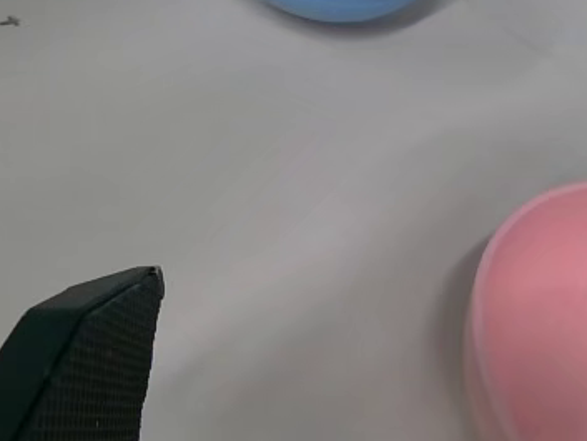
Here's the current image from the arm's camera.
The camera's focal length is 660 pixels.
**Question:** Could you estimate how far pixel (278, 19) is from the camera? Use centimeters. Number only.
**Answer:** 34.5

**Question:** How far does pixel (310, 346) lie from the point of view of this shot? Use centimeters. Number only.
**Answer:** 24.2

**Question:** Which has the larger distance to the camera, pixel (303, 435) or pixel (394, 127)?
**Answer:** pixel (394, 127)

**Question:** Need depth of pixel (499, 109) from the camera. Use centimeters. Number only.
**Answer:** 33.3

**Question:** Is distance camera to pixel (270, 29) smaller than 20 cm? Write 1 for yes and 0 for no.
**Answer:** 0

